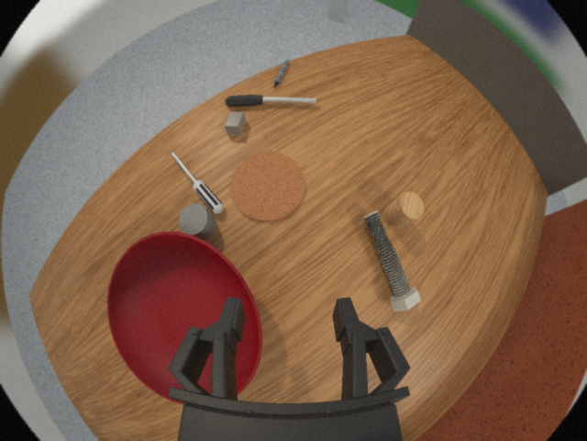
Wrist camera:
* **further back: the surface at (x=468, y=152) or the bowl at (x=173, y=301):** surface at (x=468, y=152)
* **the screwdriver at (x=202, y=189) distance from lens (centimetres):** 21.7
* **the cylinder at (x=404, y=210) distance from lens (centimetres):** 18.5
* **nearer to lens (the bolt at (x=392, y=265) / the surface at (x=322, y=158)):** bolt at (x=392, y=265)
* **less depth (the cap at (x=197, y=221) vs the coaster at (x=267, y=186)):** cap
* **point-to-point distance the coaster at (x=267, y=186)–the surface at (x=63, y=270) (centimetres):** 39.2
